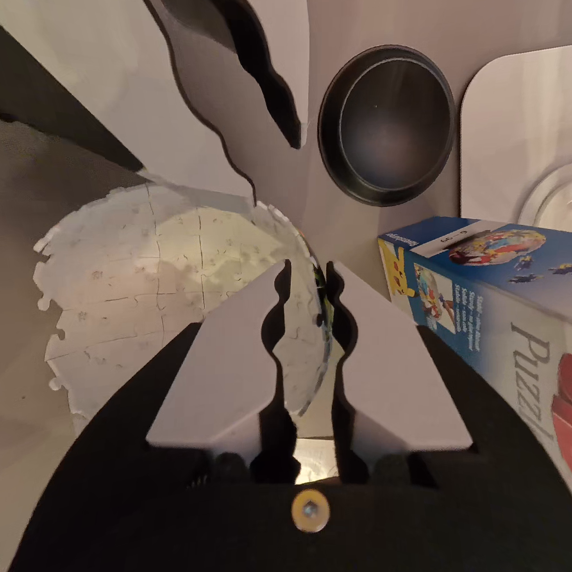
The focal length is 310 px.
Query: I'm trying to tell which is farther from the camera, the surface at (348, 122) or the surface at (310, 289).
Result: surface at (348, 122)
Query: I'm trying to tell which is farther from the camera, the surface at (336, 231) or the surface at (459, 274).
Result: surface at (336, 231)
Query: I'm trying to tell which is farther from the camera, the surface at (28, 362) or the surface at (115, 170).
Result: surface at (28, 362)
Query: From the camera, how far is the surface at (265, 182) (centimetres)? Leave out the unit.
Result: 20.4
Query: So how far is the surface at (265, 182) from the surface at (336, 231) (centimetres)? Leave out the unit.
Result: 5.7
